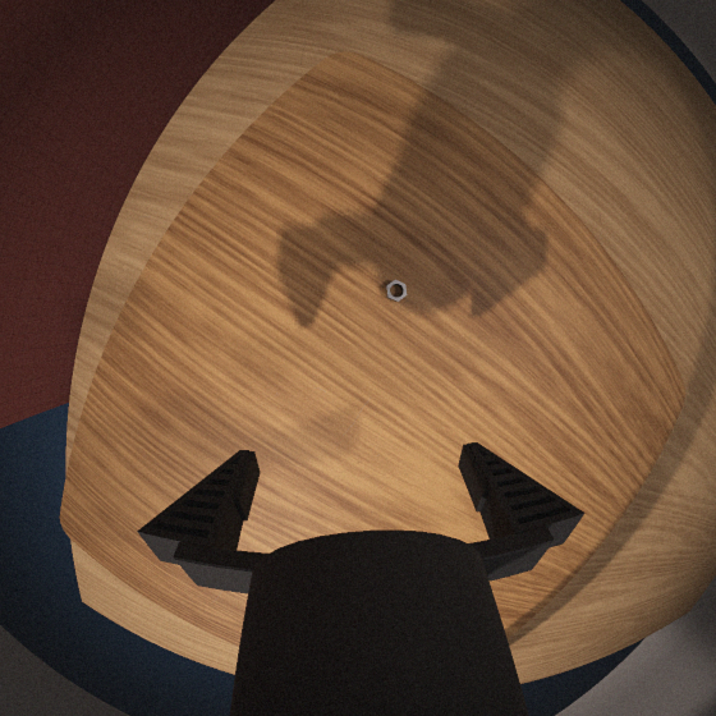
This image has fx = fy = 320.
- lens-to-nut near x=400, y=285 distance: 153 mm
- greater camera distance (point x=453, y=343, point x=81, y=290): point x=81, y=290
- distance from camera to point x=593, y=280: 167 mm
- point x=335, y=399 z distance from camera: 162 mm
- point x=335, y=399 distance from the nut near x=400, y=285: 67 mm
